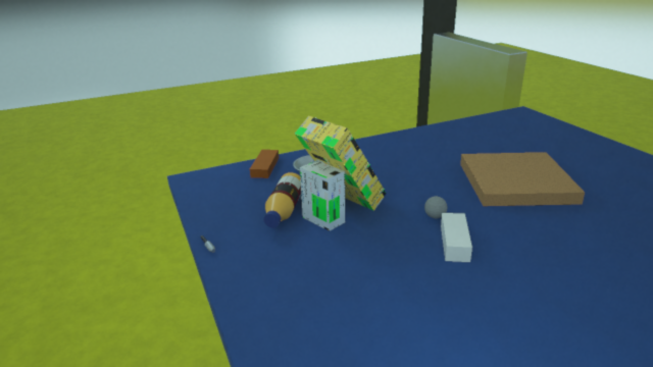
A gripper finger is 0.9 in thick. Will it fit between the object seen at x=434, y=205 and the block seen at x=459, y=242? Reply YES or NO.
NO
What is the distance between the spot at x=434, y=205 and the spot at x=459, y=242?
4.7 in
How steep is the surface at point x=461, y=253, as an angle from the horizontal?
90°
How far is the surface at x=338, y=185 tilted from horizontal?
90°
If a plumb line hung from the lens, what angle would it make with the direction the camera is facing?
63°
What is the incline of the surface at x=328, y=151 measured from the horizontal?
58°
